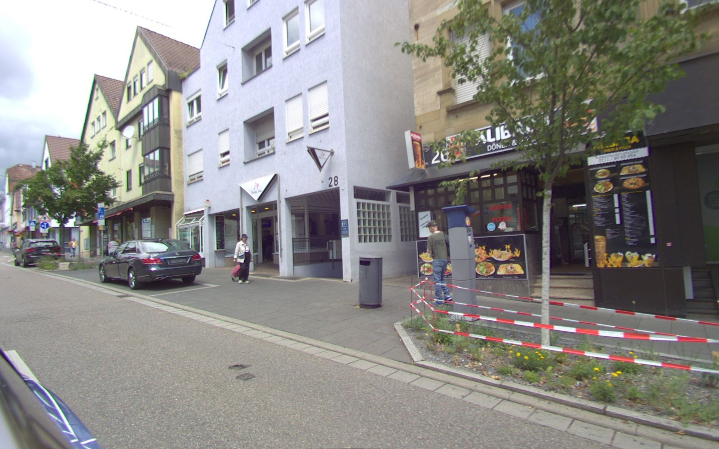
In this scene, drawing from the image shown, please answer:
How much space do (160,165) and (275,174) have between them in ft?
38.9

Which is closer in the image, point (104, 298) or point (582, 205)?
point (104, 298)

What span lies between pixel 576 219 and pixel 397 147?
20.1 ft

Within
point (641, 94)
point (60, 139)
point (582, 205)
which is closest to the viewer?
point (641, 94)

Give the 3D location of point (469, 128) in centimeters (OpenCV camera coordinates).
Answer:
(149, -119, 485)

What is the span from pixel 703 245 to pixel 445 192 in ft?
17.6

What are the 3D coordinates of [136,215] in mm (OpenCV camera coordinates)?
(-13654, -464, 23448)

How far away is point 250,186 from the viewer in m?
14.4

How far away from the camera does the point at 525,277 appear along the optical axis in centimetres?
774

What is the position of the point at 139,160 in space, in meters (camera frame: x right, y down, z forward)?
(-13.31, -3.78, 23.19)

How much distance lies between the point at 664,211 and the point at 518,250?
2476mm

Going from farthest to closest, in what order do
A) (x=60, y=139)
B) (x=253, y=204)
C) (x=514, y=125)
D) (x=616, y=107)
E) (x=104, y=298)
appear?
(x=60, y=139)
(x=253, y=204)
(x=104, y=298)
(x=514, y=125)
(x=616, y=107)

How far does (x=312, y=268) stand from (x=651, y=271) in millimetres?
10258

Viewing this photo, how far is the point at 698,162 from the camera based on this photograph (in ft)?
19.9

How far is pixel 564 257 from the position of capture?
1139cm

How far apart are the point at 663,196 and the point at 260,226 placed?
14.9 m

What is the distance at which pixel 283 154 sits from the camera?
43.7 feet

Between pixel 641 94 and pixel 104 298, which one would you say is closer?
pixel 641 94

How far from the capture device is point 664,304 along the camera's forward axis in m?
6.28

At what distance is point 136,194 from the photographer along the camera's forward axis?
23518mm

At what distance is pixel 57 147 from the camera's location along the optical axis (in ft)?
141

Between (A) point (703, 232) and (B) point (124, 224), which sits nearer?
(A) point (703, 232)

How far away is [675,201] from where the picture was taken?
20.4 feet
